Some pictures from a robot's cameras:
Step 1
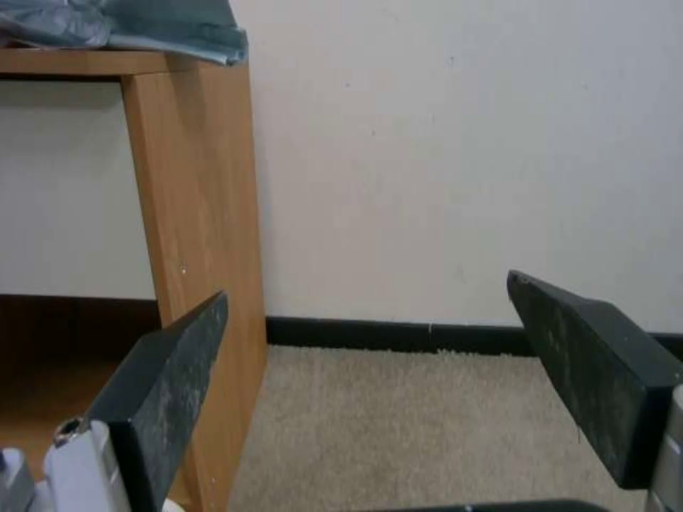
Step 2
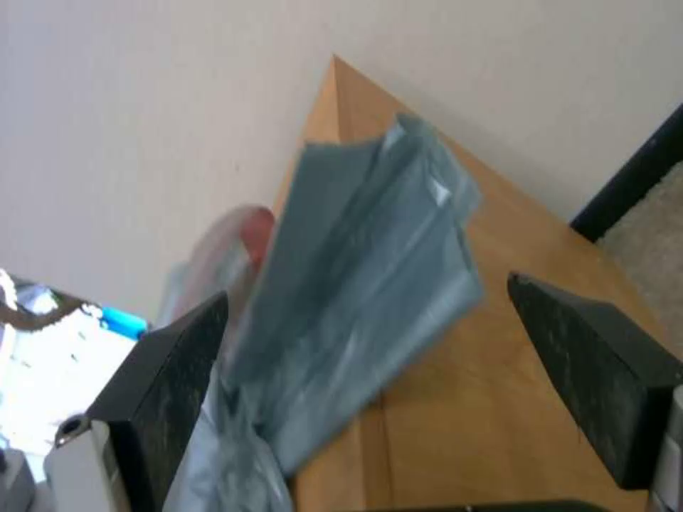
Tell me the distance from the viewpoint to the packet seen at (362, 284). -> Maybe 0.138 metres.
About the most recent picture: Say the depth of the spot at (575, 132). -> 0.438 metres from the camera.
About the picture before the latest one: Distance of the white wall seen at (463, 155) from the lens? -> Close to 0.658 metres.
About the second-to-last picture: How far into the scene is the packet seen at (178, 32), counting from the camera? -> The camera is 0.324 metres from the packet seen at (178, 32).
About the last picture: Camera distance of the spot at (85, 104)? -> About 0.365 metres.
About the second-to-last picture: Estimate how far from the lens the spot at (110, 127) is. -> It's about 0.286 metres away.
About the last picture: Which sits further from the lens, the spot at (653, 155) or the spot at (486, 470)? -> I'd go with the spot at (653, 155).
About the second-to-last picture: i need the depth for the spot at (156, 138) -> Around 0.305 metres.
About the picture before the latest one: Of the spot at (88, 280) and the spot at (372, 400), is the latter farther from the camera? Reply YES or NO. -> YES
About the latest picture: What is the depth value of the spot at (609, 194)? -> Around 0.484 metres.
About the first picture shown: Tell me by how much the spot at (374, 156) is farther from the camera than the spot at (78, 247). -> 0.325 metres, approximately.
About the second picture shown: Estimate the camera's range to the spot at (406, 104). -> Somewhere near 0.393 metres.
